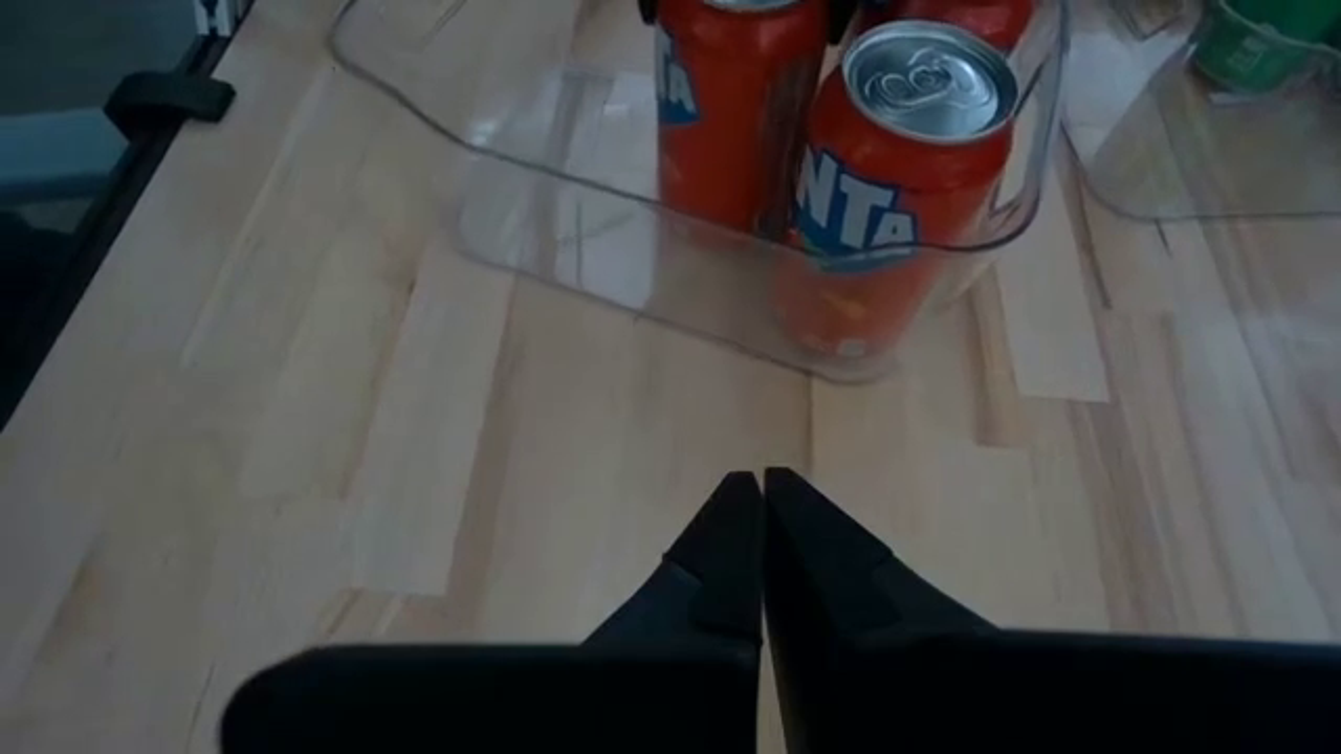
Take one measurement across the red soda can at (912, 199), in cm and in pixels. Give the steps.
Real span: about 6.4 cm
Endpoints: (802, 155), (977, 225)
Span in the image = sqrt((977 - 802)^2 + (225 - 155)^2) = 188 px
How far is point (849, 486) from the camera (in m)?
0.281
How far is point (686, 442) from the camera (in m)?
0.288
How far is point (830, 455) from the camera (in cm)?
28.7
